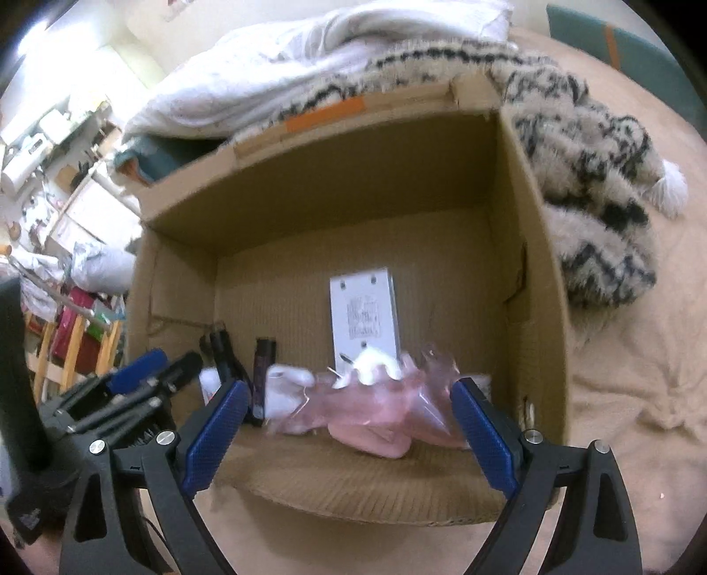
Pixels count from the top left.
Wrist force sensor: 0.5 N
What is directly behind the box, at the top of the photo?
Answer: White bedding
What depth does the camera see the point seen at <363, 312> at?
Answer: 18.7 cm
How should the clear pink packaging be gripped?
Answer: Gently, without crushing or tearing it
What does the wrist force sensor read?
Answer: 0.5 N
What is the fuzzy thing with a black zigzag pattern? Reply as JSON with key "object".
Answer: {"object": "knitted blanket"}
